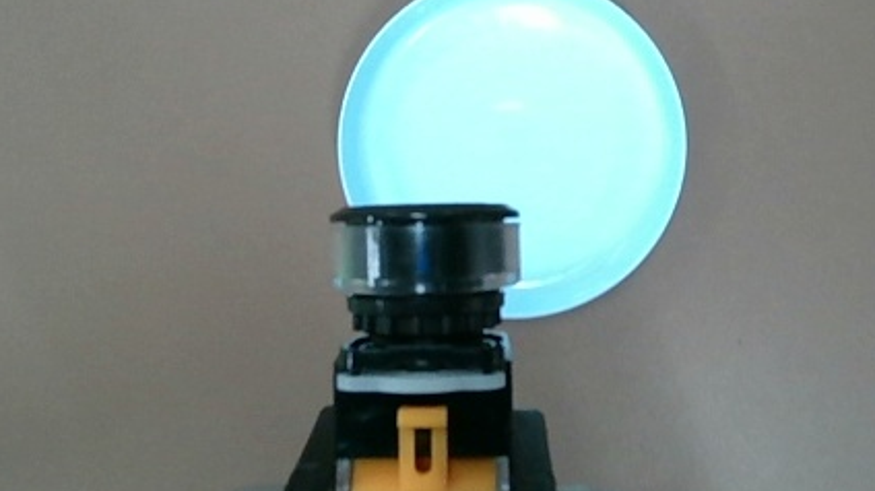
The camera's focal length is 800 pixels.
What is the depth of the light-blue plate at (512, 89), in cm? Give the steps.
Actual size ≈ 18.4 cm
Edges: (382, 30), (661, 232)
Size in pixels = √((661 - 382)² + (232 - 30)²) = 344 px
Distance from the camera = focal length × actual size / size in pixels = 800 × 18.4 / 344 = 42.8 cm
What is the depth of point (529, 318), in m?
0.455
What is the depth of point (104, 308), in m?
0.466
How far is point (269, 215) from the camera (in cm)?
45.4
